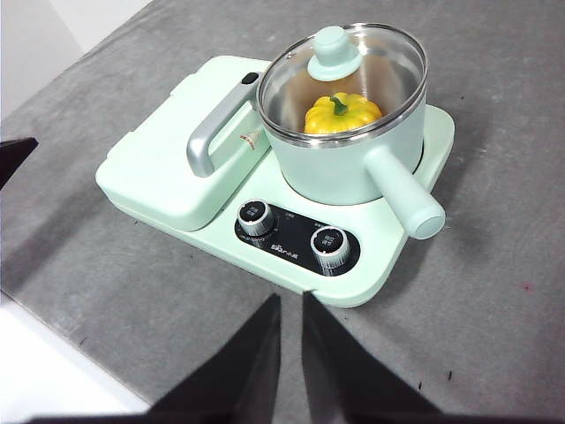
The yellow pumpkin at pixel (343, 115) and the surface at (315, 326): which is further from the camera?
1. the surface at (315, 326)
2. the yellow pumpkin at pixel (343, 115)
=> 2
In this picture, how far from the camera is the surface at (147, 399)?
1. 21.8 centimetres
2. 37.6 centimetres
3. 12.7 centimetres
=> 2
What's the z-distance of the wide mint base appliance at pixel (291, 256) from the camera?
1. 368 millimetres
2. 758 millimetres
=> 1
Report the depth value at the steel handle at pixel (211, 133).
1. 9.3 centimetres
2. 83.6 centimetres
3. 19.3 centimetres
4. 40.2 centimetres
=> 4
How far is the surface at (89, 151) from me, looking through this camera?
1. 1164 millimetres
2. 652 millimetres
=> 2
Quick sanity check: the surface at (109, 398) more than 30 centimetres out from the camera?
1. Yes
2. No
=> 1
